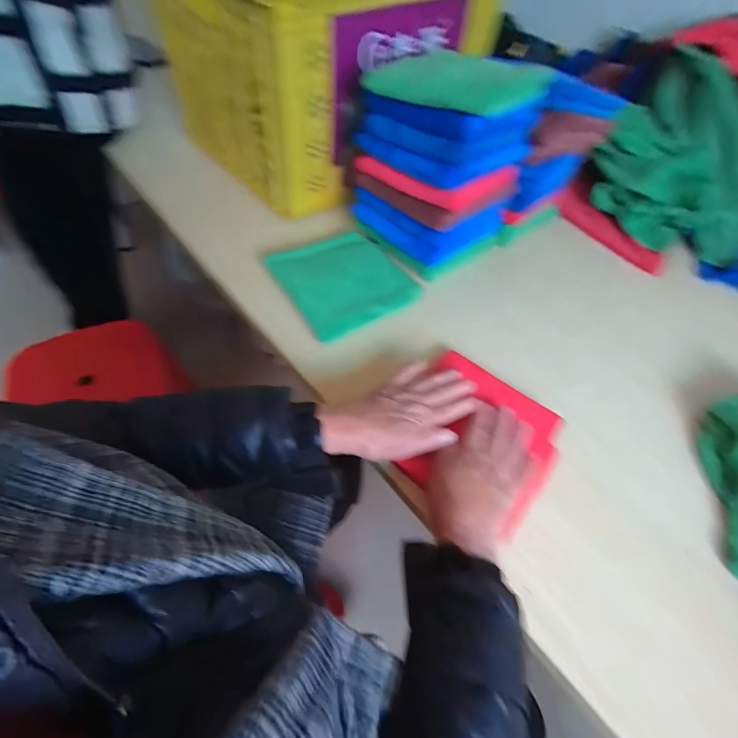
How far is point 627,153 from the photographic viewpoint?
2.396ft

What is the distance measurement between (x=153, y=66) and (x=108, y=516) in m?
1.25

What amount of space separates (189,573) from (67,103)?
3.277 ft

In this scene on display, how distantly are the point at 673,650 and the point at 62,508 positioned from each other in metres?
0.59

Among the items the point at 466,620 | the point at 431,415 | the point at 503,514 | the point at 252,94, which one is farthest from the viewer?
the point at 252,94

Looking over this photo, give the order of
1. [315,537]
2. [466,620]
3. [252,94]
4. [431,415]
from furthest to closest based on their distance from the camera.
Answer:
[252,94] > [315,537] > [431,415] > [466,620]

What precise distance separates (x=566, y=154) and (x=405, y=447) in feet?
1.84

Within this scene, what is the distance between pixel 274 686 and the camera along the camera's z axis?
182 millimetres

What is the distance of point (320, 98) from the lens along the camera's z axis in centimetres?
53.7

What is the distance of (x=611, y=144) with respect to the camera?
72.2cm

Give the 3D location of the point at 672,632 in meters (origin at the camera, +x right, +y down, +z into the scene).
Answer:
(0.338, 0.294, 0.439)

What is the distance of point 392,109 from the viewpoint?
511 mm

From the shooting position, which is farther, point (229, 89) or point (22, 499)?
point (229, 89)

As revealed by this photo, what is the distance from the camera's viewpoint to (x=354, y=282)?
58.7 centimetres

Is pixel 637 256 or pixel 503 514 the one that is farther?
pixel 637 256

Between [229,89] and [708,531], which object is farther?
[229,89]

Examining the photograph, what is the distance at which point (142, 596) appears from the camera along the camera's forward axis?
0.596 feet

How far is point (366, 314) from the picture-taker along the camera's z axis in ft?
1.84

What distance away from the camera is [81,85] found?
0.77m

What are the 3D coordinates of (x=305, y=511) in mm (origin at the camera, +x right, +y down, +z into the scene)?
(-87, 196, 541)

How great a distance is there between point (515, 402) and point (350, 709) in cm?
36.6

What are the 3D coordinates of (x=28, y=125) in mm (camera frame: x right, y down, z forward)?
(-650, -465, 752)

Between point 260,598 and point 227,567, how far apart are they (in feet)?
0.10
